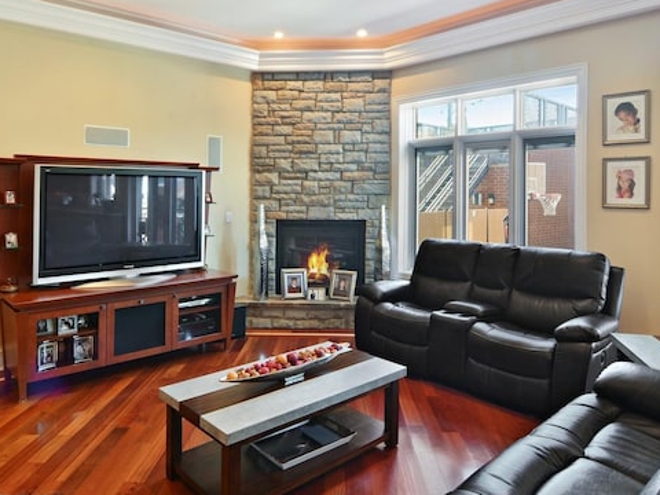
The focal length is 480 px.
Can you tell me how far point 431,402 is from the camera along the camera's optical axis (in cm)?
334

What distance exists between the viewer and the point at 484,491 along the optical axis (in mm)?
1525

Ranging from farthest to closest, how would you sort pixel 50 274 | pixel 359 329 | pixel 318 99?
1. pixel 318 99
2. pixel 359 329
3. pixel 50 274

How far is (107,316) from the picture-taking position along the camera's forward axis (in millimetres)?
3599

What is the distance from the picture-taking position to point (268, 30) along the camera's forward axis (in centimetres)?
468

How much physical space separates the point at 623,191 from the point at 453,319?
1.72 metres

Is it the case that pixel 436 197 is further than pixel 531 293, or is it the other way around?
pixel 436 197

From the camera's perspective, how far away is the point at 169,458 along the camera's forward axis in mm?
2308

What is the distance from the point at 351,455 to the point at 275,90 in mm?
3902

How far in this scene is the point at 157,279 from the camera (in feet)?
13.0

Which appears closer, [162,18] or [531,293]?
[531,293]

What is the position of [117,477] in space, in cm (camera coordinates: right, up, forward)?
(-105, -114, 235)

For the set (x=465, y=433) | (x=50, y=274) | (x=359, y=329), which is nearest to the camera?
(x=465, y=433)

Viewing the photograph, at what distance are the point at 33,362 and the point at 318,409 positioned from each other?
7.30ft

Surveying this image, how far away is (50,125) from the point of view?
153 inches

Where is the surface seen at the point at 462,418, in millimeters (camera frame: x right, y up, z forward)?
(839, -1085, 3089)

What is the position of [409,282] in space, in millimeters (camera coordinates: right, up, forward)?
(713, -317, 4372)

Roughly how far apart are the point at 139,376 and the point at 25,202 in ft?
5.20

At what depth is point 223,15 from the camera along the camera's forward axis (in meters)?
4.30

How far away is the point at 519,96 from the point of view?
14.8ft

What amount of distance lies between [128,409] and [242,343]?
5.14 feet

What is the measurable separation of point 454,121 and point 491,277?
1881mm
